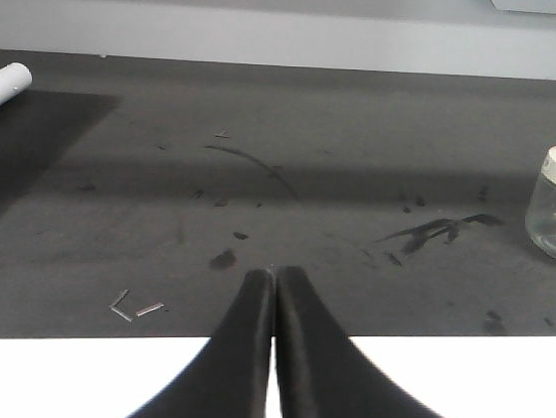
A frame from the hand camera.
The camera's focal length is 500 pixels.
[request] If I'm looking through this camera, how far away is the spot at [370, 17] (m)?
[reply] 0.927
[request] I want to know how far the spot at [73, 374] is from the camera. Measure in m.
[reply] 0.237
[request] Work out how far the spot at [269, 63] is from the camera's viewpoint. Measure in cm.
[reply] 96.0
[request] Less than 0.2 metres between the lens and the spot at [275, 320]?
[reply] Yes
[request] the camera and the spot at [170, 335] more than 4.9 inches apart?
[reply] Yes
